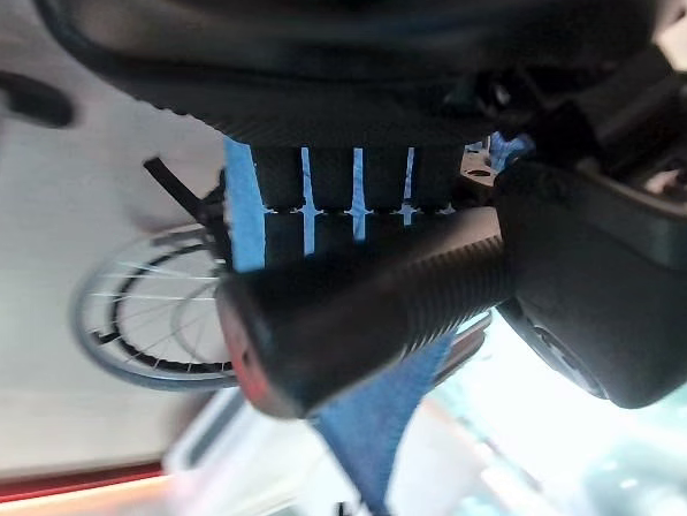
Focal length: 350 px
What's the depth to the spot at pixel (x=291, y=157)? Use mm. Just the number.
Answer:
102
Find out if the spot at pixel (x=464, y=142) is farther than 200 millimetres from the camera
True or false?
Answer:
False.
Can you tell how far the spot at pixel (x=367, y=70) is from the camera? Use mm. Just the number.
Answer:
52
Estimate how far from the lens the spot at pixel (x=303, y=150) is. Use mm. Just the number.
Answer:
104
